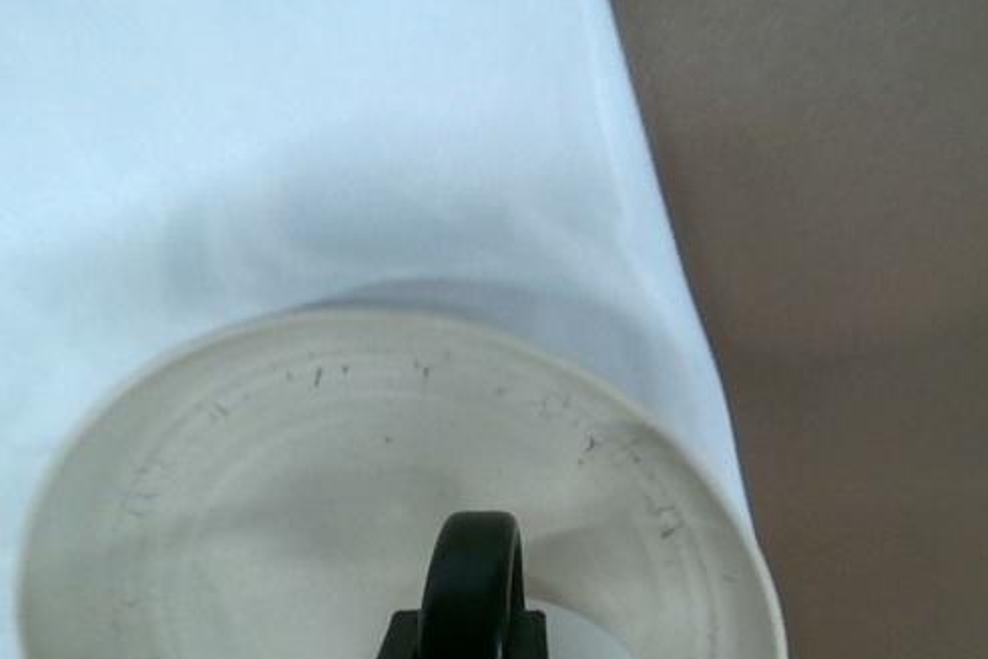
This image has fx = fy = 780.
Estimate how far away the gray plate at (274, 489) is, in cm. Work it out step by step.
True size ≈ 21.3 cm
Edge pixels: (24, 550), (730, 517)
Size in the image = sqrt((730 - 24)^2 + (550 - 517)^2) = 707 px
Distance from the camera = focal length * true size / size in the image = 780 * 21.3 / 707 = 23.5 cm
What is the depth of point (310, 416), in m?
0.23
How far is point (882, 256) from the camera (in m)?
0.21
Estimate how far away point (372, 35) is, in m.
0.20
